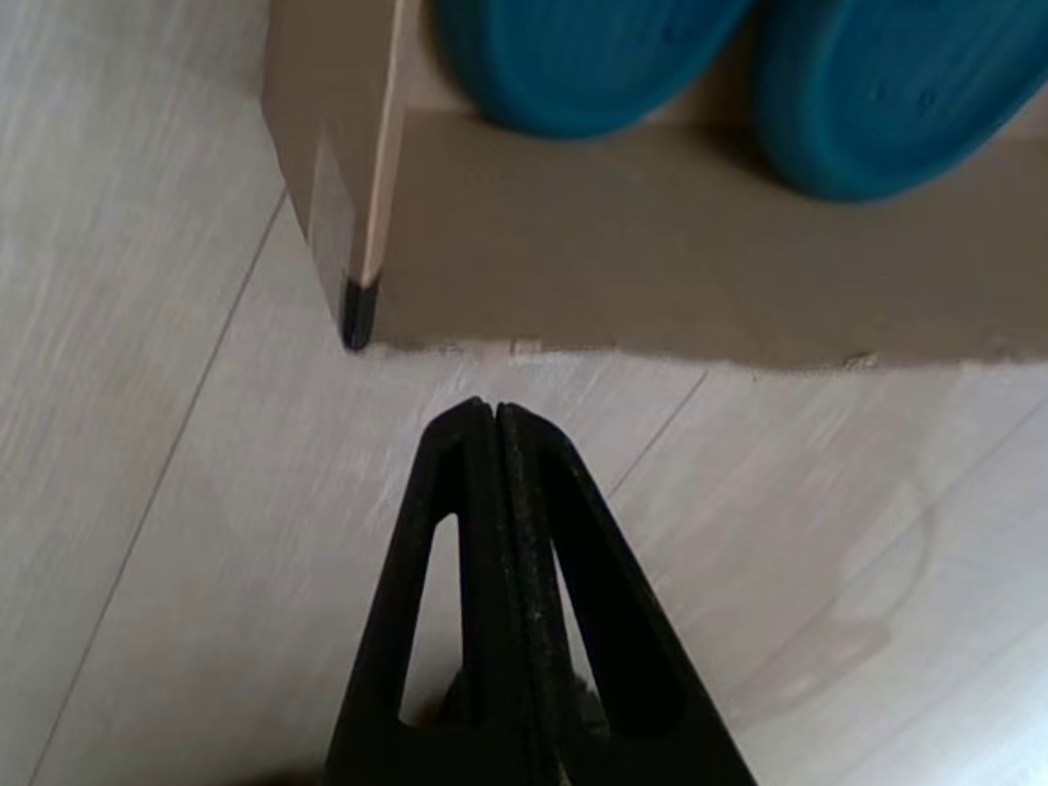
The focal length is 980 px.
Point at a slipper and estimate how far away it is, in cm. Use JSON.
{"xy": [591, 11], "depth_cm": 26.4}
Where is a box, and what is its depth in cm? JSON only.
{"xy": [631, 242], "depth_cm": 26.1}
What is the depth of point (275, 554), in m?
0.420
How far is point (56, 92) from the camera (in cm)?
27.3
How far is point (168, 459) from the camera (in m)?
0.372
